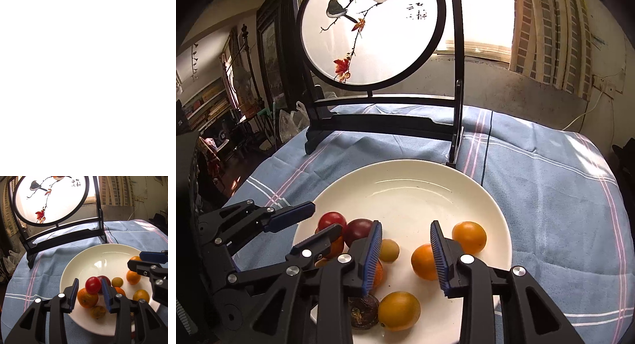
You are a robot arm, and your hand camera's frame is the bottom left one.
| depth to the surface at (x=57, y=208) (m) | 0.232 |
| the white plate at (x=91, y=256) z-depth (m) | 0.248 |
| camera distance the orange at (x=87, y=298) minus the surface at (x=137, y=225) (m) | -0.285 |
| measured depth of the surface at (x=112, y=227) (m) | 0.417 |
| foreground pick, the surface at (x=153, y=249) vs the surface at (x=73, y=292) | surface at (x=73, y=292) |
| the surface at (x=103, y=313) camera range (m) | 0.120 |
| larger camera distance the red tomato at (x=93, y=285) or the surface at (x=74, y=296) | red tomato at (x=93, y=285) |
